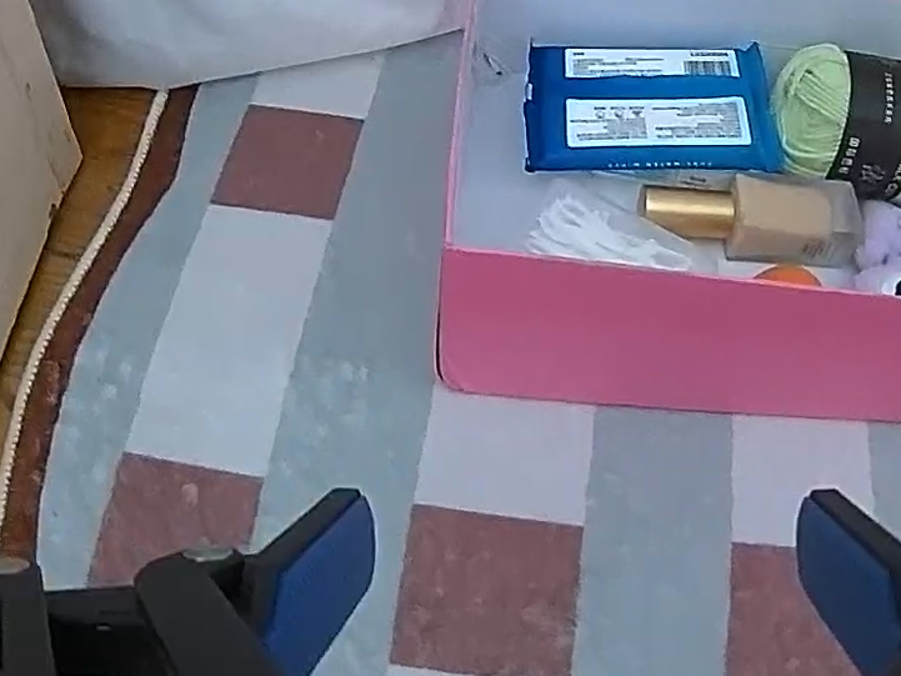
[request] A puck slides from the green yarn ball horizontally toward the right border of the image. Will it go over the image's central vertical line? Format: JSON
[reply] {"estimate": "no"}
[request] A tray lid slides in from the camera's right side. Which is hidden first: the blue wipes pack or the green yarn ball? Format: JSON
[reply] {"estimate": "the green yarn ball"}
[request] For a product photo, which of the pink box seen at 755,341 or the blue wipes pack would fit in the smaller light tent? Format: JSON
[reply] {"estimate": "the blue wipes pack"}
[request] Is it a mistake to try to cover the blue wipes pack with a cloth cut exactly to the outline of the pink box seen at 755,341? Format: JSON
[reply] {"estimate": "no"}
[request] Suppose a robot must pull the gold-capped beige bottle seen at 759,216, not push it, so it ends up further off-centre in the image. Which side of the gold-capped beige bottle seen at 759,216 should the gripper hold, left or right? Format: JSON
[reply] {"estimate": "right"}
[request] When the blue wipes pack is dragged toward the photo's centre, which side of it trails, left or right? Format: JSON
[reply] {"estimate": "right"}
